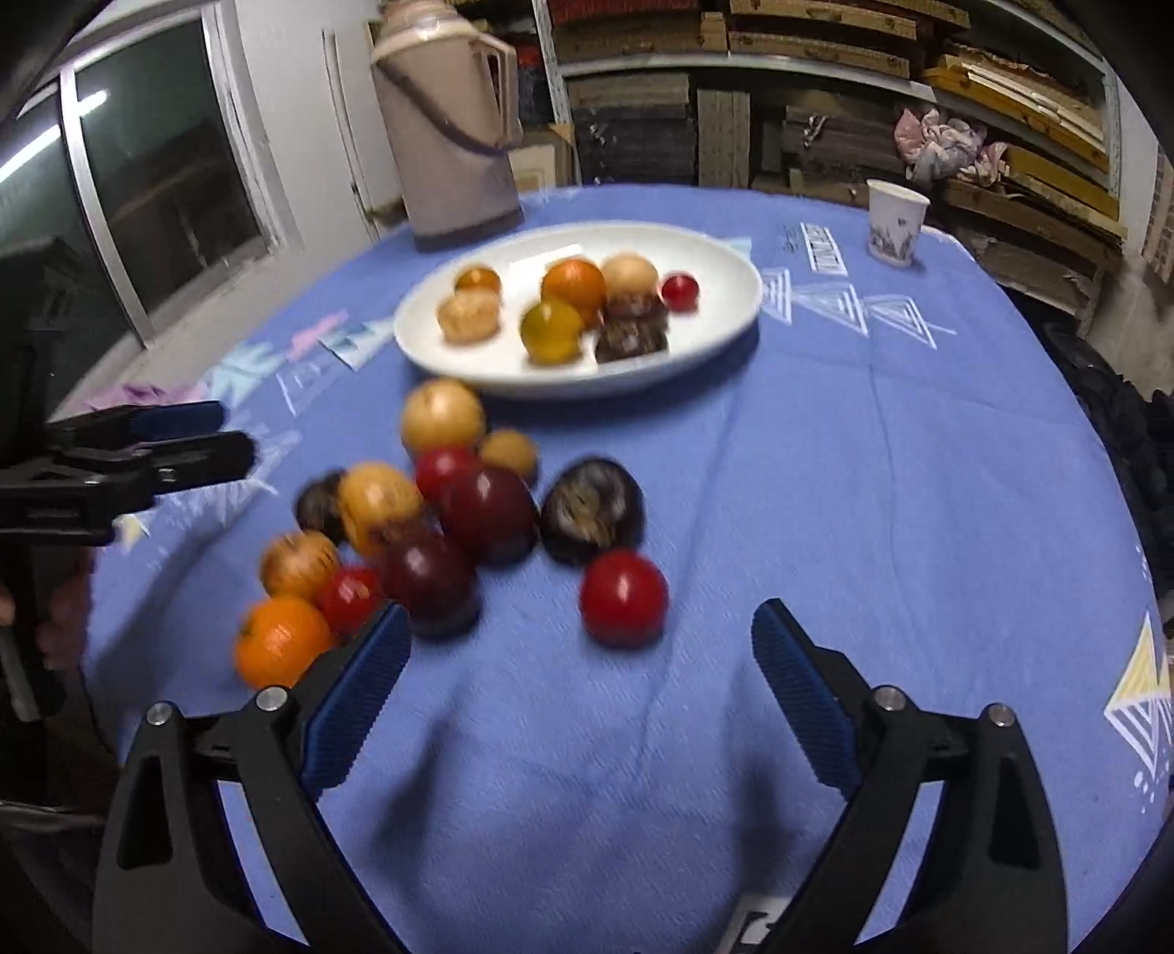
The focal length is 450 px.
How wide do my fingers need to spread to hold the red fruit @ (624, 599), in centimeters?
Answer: 3.0 centimeters
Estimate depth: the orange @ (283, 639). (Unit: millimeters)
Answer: 134 millimeters
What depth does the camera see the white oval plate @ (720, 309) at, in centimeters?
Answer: 28.4 centimeters
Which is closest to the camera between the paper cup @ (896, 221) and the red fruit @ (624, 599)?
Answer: The red fruit
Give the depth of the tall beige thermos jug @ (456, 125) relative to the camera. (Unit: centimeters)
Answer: 37.7 centimeters
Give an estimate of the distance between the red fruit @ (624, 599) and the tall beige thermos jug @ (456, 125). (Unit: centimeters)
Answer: 52.4 centimeters
